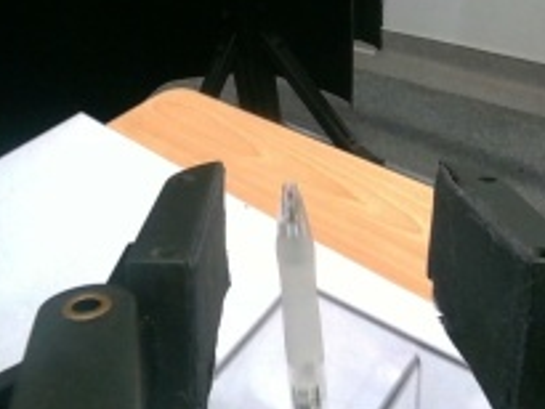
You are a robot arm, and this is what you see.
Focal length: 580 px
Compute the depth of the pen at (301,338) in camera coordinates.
It's about 17.3 cm away.
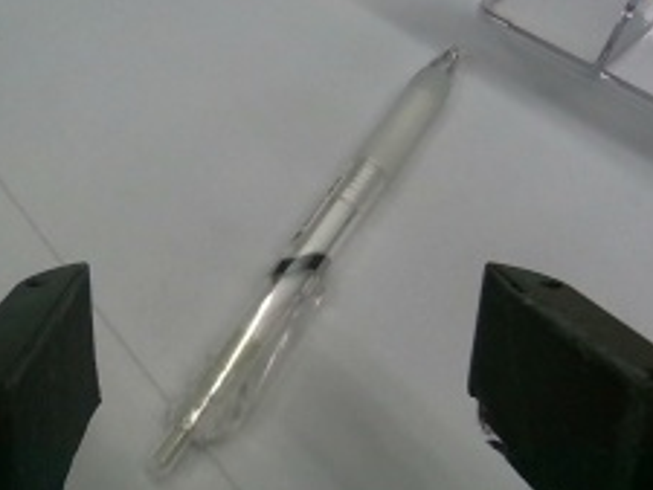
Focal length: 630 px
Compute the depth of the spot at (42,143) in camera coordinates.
It's about 18.8 cm away.
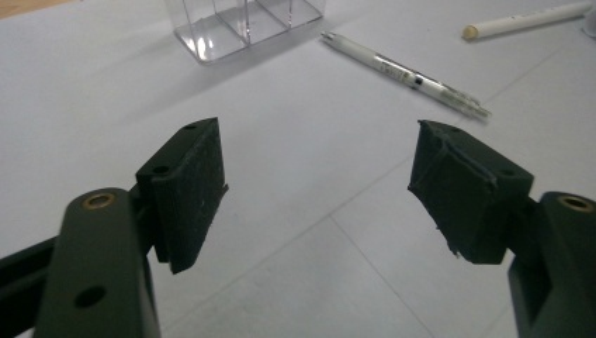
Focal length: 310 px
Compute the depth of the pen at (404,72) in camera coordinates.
It's about 23.3 cm away.
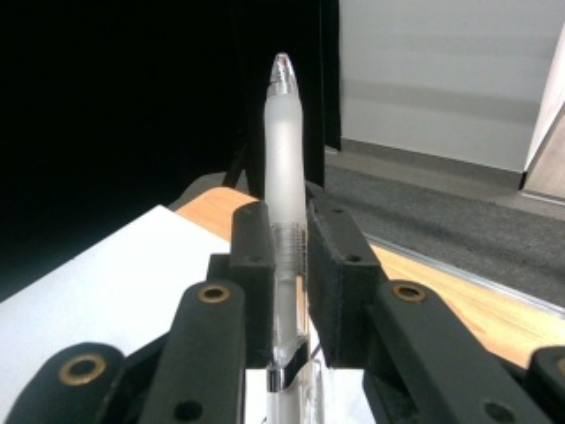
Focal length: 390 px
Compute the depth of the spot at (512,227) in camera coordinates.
It's about 133.5 cm away.
